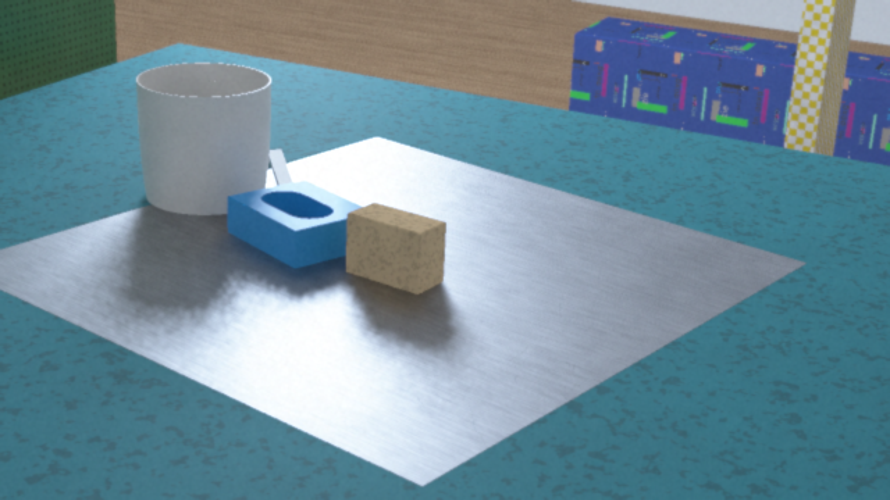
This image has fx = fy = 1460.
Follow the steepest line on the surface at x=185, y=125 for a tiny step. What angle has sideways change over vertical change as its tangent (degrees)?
1 degree.
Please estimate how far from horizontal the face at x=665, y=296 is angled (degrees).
0 degrees.
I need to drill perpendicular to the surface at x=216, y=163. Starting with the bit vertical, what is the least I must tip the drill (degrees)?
87 degrees.
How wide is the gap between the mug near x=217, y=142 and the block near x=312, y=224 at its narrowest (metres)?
0.029 meters.
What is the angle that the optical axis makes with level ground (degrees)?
21 degrees.
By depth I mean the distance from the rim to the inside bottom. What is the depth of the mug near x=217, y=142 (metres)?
0.085 meters.
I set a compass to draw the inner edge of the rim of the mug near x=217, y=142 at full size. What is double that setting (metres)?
0.098 meters.
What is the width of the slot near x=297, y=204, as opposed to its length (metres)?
0.034 meters.
